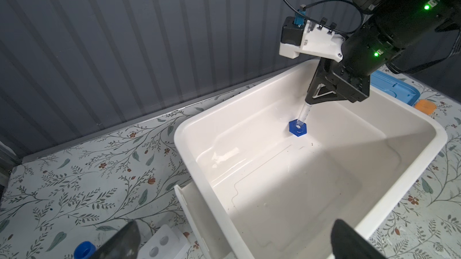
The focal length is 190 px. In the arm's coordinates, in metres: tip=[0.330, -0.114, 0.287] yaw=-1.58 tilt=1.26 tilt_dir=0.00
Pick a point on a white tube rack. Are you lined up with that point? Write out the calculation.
White tube rack: pixel (155, 249)
Where the gripper would land if lowered vertically: below the image
Error right in the image: about -0.127 m
Error up in the image: about 0.052 m
Image right, in the arm's axes = (cos(yaw), sin(yaw)) = (cos(-1.58), sin(-1.58)) = (-0.009, -1.000)
Image up, in the arm's axes = (-sin(yaw), cos(yaw)) = (1.000, -0.009)
Move = error right * image right + error up * image up = -0.127 * (-0.009, -1.000) + 0.052 * (1.000, -0.009) = (0.053, 0.127) m
Goal = tip + move = (0.330, -0.114) + (0.053, 0.127) = (0.383, 0.013) m
Distance to move = sqrt(0.053^2 + 0.127^2) = 0.138 m
Lined up (within 0.02 m)? 0.138 >= 0.02, so no
